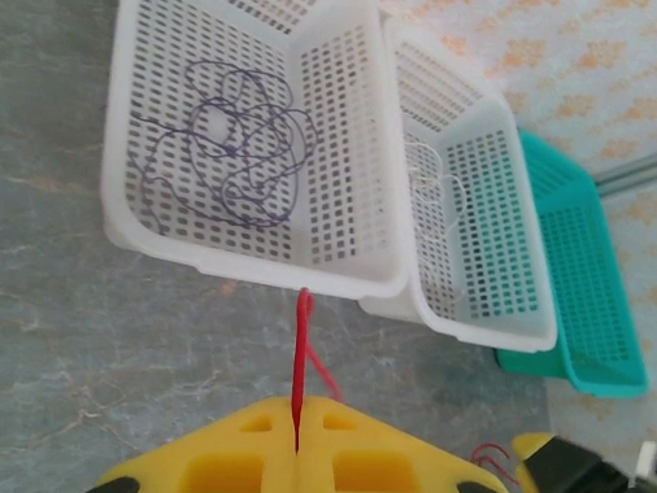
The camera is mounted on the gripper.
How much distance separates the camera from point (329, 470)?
2.7 inches
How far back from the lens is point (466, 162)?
28.3 inches
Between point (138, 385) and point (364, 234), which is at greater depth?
Point (364, 234)
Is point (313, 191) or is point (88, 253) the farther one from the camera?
Point (313, 191)
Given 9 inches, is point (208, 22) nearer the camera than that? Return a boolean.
False
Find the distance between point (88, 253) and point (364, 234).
9.1 inches
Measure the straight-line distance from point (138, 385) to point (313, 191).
9.9 inches
